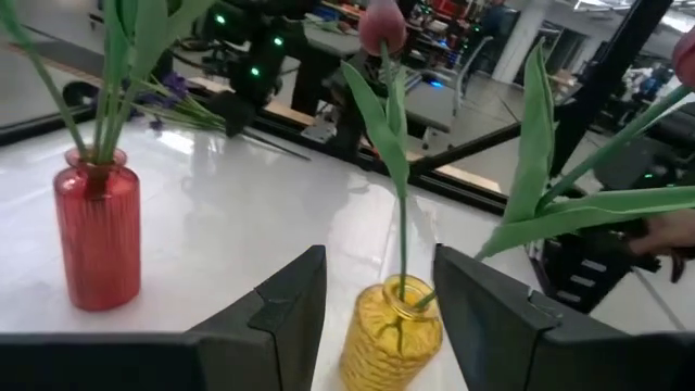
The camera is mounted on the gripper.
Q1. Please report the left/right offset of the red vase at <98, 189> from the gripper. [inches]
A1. For the red vase at <98, 189>: 7.5 in left.

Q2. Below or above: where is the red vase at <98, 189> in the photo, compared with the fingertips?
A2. The red vase at <98, 189> appears above the fingertips in the photo.

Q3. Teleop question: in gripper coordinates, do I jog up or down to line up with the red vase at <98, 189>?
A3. Go down.

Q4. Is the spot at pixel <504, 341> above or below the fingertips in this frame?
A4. In the frame, the spot at pixel <504, 341> is below the fingertips.

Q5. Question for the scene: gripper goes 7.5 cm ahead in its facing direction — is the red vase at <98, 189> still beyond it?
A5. yes

